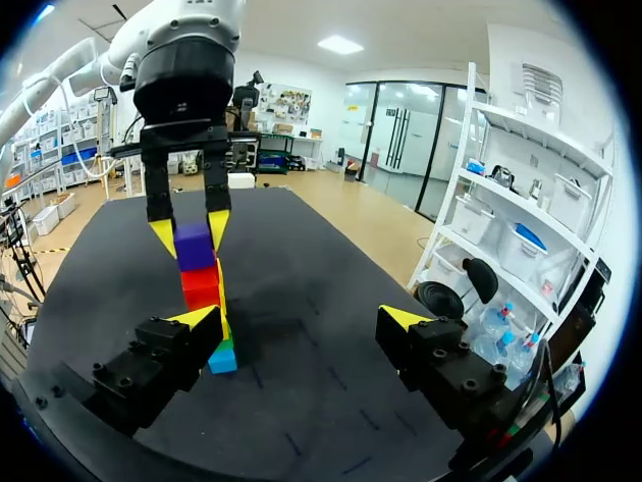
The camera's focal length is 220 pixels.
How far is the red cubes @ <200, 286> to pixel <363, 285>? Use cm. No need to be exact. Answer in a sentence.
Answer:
That's roughly 29 centimetres.
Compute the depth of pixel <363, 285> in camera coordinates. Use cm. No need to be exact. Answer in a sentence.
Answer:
The camera is 37 centimetres from pixel <363, 285>.
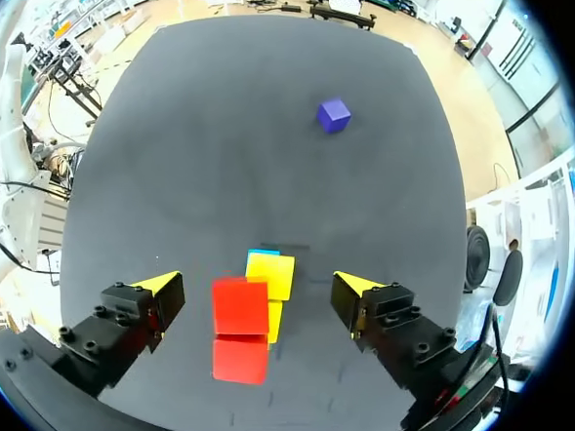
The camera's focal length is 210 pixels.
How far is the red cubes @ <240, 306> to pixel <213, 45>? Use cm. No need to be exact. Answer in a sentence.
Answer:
That's roughly 43 centimetres.
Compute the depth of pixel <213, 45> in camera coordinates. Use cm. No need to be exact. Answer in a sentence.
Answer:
The camera is 27 centimetres from pixel <213, 45>.
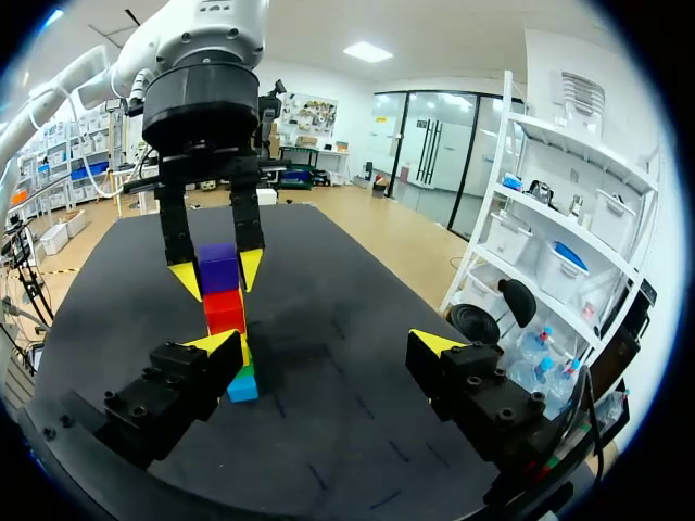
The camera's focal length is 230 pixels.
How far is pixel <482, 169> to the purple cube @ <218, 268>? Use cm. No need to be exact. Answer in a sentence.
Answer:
That's roughly 332 centimetres.
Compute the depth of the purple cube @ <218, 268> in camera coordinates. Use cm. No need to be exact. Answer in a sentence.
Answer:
The camera is 16 centimetres from the purple cube @ <218, 268>.
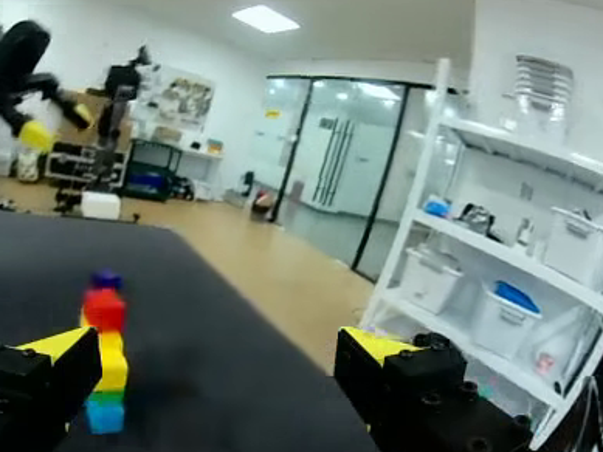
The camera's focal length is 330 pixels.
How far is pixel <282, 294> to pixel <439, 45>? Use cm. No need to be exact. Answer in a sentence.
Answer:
That's roughly 267 centimetres.
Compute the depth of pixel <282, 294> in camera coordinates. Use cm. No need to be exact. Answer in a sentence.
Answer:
The camera is 250 centimetres from pixel <282, 294>.
